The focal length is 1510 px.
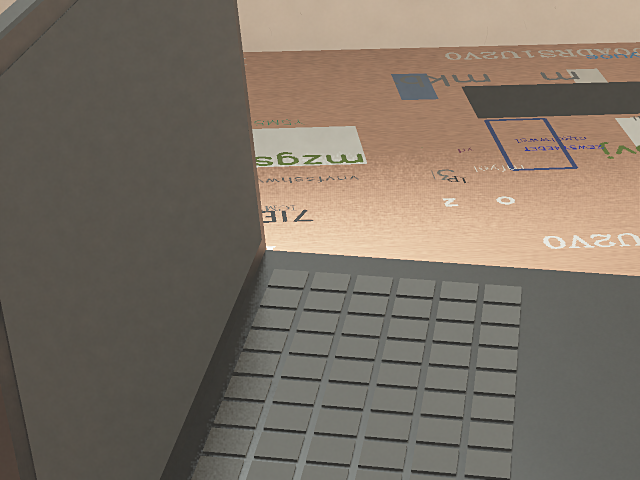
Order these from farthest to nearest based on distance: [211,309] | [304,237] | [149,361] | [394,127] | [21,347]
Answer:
[394,127]
[304,237]
[211,309]
[149,361]
[21,347]

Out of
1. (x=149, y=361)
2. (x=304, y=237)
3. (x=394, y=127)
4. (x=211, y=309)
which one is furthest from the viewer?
(x=394, y=127)

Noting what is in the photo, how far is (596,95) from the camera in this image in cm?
92.4

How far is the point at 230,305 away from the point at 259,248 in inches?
2.58

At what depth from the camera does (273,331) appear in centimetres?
62.7

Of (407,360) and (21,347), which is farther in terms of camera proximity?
(407,360)

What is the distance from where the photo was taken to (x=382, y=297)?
65.5cm

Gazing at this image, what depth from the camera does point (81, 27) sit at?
0.446 meters

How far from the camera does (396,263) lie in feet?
2.255

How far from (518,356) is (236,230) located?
130 mm

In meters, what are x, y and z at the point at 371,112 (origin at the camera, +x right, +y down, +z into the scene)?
(0.031, -0.076, 0.896)

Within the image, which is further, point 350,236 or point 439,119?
point 439,119

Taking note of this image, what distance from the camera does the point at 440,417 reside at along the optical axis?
57.0 cm

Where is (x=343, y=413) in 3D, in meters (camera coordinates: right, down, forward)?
(0.009, 0.066, 0.570)

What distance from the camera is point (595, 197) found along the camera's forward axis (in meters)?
0.785

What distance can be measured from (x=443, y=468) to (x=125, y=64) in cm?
18.2

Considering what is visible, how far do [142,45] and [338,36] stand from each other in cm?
49.9

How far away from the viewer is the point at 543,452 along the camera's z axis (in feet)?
1.800

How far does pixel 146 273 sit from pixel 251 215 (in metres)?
0.166

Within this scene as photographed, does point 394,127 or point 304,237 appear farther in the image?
point 394,127

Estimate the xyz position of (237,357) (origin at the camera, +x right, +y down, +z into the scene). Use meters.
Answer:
(-0.033, 0.048, 0.610)

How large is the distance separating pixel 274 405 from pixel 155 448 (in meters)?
0.073

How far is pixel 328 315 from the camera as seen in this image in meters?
0.640
